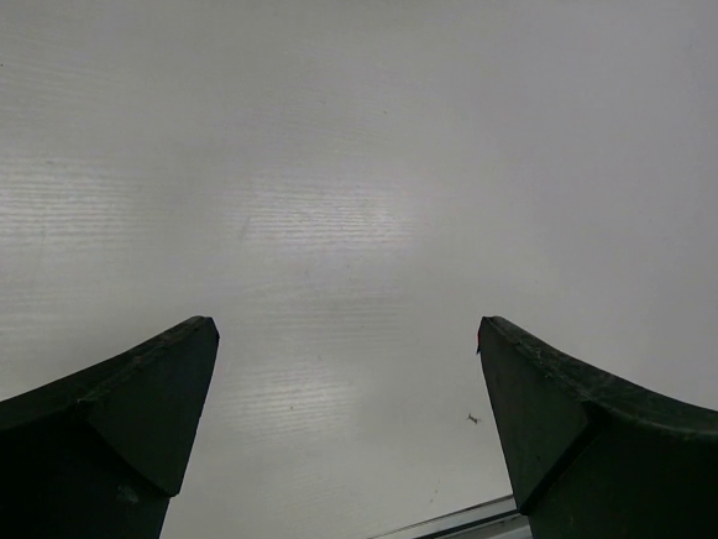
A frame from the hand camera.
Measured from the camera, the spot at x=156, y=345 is 12 cm away.
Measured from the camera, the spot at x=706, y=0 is 55 cm away.
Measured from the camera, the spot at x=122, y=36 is 27 cm away.
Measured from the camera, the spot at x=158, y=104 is 28 cm away.
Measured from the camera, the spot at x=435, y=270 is 37 cm away.
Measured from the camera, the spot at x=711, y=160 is 55 cm away.
